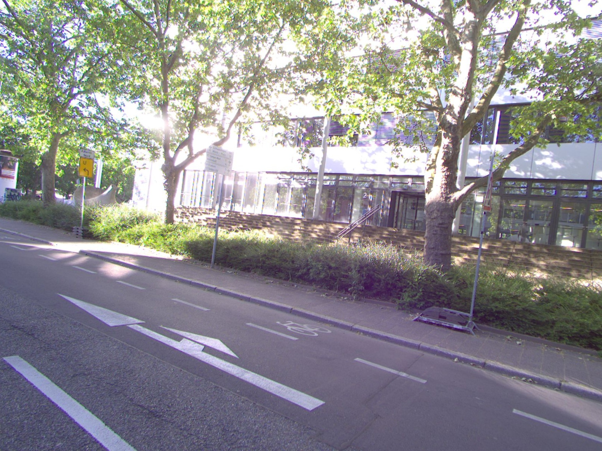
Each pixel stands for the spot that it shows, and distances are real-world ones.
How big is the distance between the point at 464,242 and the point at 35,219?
66.7 ft

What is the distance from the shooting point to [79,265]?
32.4ft

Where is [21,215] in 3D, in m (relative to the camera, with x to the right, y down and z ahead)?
(-14.30, -0.49, 19.99)

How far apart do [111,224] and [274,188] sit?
49.0ft

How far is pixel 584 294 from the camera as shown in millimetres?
7501

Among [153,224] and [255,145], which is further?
[255,145]

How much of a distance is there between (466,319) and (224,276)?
6286 millimetres

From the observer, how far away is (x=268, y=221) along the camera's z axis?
21252 mm

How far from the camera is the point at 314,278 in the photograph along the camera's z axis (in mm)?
9654

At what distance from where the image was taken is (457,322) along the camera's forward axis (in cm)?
688

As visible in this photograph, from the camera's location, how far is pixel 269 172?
92.0ft

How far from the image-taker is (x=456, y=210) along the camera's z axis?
333 inches

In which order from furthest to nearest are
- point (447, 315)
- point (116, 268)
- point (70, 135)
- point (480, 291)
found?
point (70, 135)
point (116, 268)
point (480, 291)
point (447, 315)

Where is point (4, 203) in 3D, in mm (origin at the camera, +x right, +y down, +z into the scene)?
(-17987, -1262, 23801)

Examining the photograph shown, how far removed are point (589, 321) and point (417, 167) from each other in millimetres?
15766

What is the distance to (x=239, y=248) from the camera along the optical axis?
11819 millimetres

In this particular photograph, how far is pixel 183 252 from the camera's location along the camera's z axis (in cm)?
1271

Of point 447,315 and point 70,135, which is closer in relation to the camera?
point 447,315

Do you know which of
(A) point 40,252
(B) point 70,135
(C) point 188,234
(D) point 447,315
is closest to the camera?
(D) point 447,315

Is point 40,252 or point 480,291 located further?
point 40,252

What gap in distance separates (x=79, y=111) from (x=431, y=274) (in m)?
17.1

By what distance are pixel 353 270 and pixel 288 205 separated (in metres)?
18.1

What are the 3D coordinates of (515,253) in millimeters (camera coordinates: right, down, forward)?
(8188, 1013, 13644)
